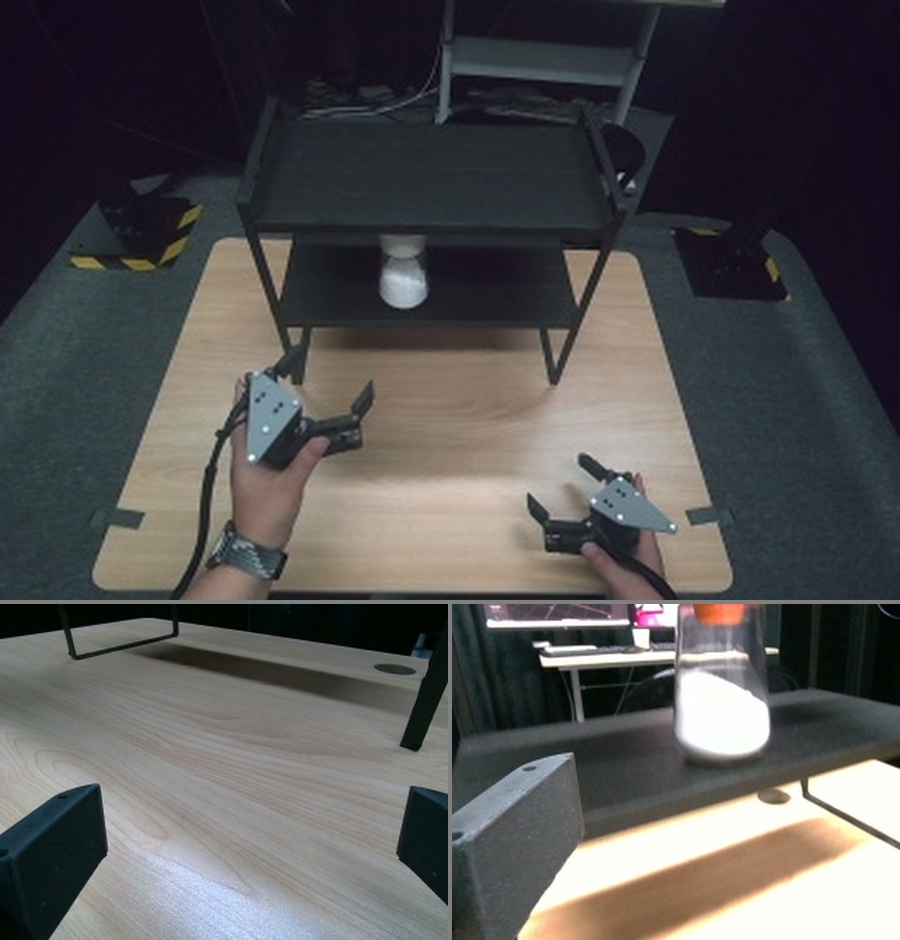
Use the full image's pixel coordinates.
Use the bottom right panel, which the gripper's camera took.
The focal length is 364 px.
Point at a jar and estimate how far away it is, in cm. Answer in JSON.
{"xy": [720, 670], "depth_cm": 21.6}
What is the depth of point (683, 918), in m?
0.338
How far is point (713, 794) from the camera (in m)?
0.189
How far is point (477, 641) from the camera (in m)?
1.683
